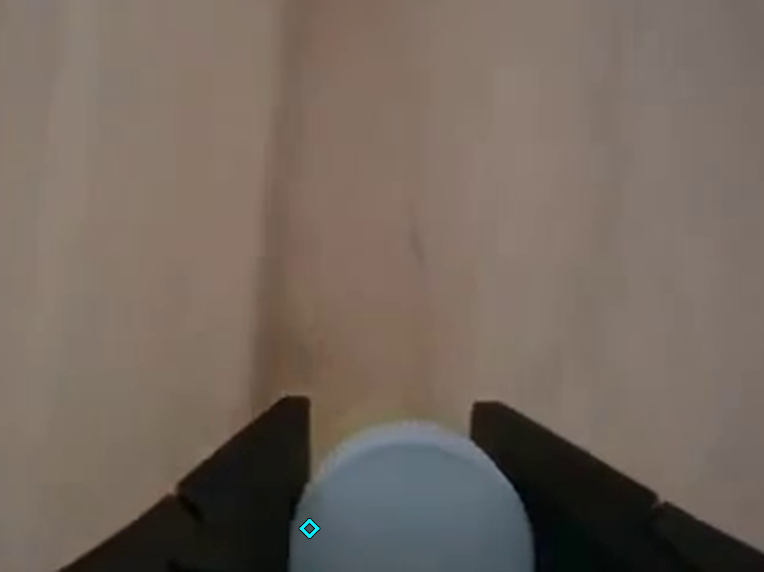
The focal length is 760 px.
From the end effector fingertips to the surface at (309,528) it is 0.03 metres.
